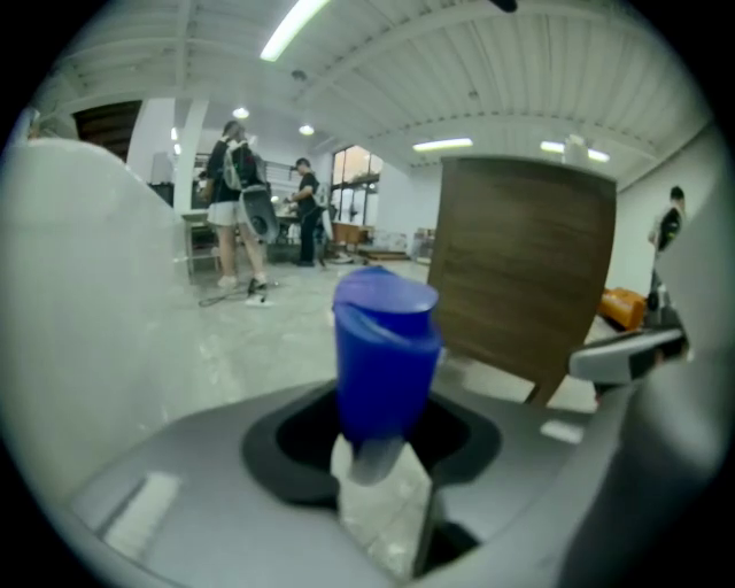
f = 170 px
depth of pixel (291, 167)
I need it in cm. 677.2 centimeters
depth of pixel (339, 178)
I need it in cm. 705.7 centimeters
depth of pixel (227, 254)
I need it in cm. 130.2 centimeters
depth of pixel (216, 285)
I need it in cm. 138.7 centimeters
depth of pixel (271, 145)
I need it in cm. 564.2 centimeters
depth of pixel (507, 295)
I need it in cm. 36.5 centimeters
